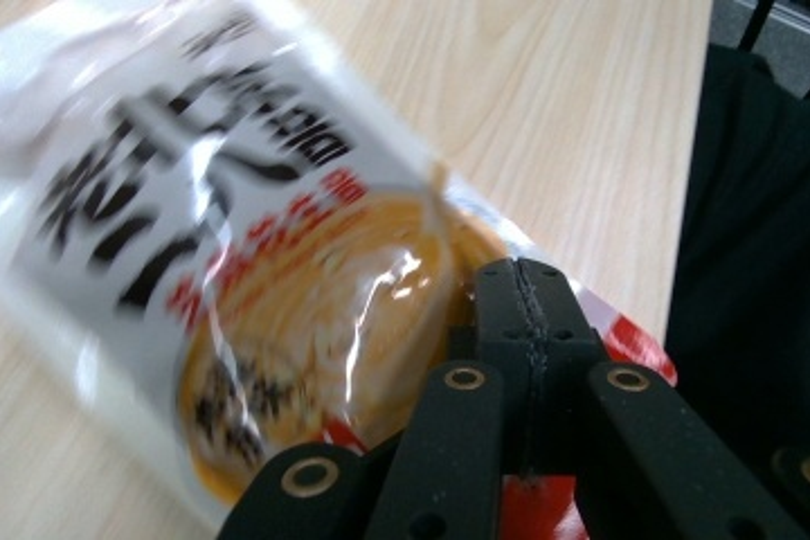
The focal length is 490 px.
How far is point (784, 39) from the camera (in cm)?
114.6
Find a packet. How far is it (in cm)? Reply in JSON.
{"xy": [248, 241], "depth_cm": 9.6}
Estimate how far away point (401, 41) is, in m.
0.142
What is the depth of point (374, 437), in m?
0.089
